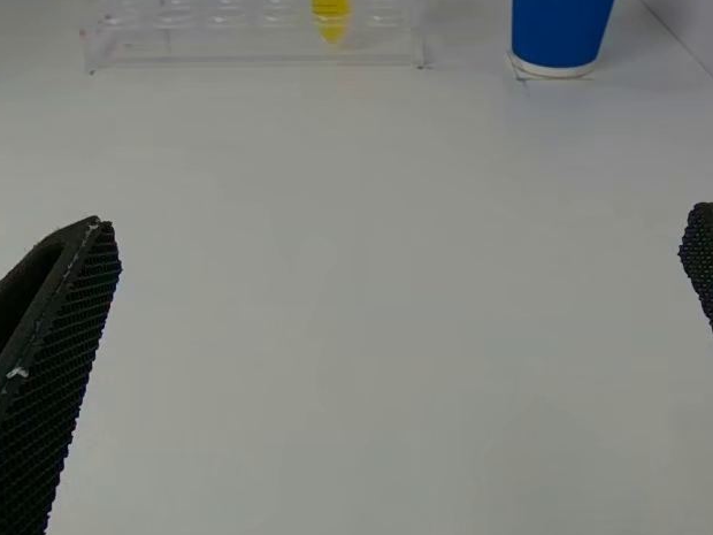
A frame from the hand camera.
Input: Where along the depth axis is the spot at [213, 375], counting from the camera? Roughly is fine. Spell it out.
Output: eleven inches
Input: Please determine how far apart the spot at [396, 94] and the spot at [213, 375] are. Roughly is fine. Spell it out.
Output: ten inches
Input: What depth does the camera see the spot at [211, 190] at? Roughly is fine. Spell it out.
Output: sixteen inches
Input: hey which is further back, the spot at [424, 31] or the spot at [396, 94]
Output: the spot at [424, 31]
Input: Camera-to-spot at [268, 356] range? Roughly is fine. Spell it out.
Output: twelve inches
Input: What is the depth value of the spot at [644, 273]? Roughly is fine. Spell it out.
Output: thirteen inches
